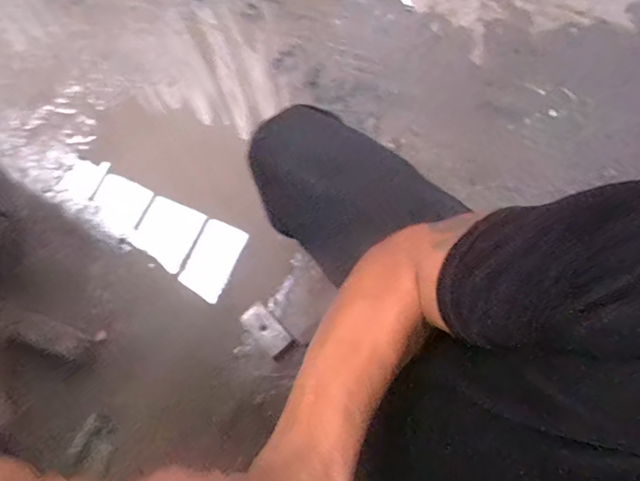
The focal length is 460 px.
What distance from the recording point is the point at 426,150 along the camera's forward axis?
36.25 inches

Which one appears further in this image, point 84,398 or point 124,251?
point 124,251

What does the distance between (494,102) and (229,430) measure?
82.6 cm

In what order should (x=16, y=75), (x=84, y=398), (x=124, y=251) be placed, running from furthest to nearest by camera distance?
(x=16, y=75) → (x=124, y=251) → (x=84, y=398)

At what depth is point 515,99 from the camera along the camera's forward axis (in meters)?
0.950

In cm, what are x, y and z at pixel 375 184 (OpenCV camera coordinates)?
(7.3, -7.4, 61.8)

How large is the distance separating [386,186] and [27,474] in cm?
52.6

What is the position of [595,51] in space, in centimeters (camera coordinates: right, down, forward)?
(61.9, -42.4, 104.2)

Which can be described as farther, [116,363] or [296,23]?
[296,23]

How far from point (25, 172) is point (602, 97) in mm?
1192

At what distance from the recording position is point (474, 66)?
0.984 metres

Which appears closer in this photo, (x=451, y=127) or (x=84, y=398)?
(x=84, y=398)

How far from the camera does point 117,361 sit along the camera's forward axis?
815 millimetres

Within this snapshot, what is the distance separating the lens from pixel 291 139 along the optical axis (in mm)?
626

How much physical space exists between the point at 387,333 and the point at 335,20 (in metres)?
0.844

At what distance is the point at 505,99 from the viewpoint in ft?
3.134

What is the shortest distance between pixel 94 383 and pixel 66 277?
188 millimetres

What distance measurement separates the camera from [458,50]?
98.6cm

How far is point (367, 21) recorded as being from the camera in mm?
980

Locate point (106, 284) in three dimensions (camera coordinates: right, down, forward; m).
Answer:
(-0.383, 0.080, 0.832)

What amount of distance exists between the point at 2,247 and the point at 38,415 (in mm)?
274

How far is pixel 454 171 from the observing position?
904 millimetres

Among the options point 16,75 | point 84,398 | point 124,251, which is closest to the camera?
point 84,398
